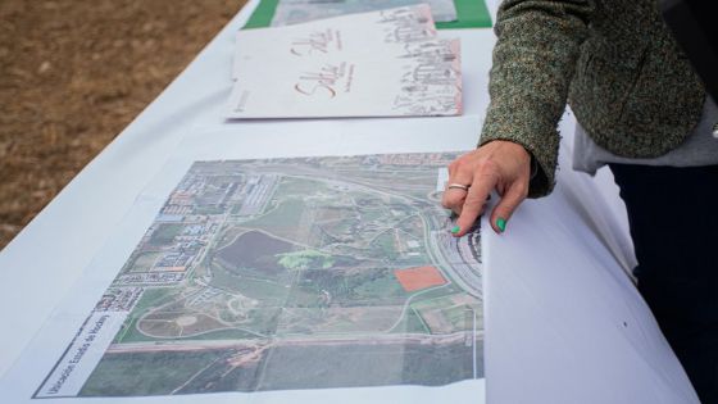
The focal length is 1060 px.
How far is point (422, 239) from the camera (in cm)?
110.4
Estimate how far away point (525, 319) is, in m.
0.996
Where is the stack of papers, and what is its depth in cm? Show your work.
Pixel: (348, 68)
Endpoints: (235, 73), (458, 63)
Apparent size = √((458 − 235)² + (73 − 63)²) = 223 px
True size ≈ 31.3 cm
Distance from the camera = focal length × true size / apparent size = 1060 × 31.3 / 223 = 148.8 cm
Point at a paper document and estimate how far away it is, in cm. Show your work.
Pixel: (289, 287)
Endpoints: (58, 353), (477, 249)
Apparent size = √((477 − 58)² + (353 − 249)²) = 432 px
True size ≈ 42.6 cm
Distance from the camera = focal length × true size / apparent size = 1060 × 42.6 / 432 = 104.5 cm
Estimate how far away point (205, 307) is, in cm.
103.8
